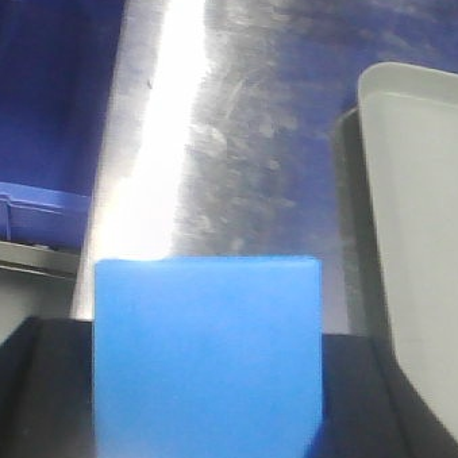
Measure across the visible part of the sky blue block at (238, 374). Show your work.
Real span ~ 3.3 cm
Edges: (95, 377), (321, 373)
Apparent span = sqrt((321 - 95)**2 + (377 - 373)**2) = 226 px
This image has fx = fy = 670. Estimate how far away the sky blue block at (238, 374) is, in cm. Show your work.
Distance = focal length * real span / apparent span = 670 * 3.3 / 226 = 9.8 cm
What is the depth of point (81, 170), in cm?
99.0
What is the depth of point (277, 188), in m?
0.351
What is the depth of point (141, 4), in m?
0.412
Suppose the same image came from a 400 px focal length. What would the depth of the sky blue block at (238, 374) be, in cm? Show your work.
Distance = focal length * real span / apparent span = 400 * 3.3 / 226 = 5.8 cm
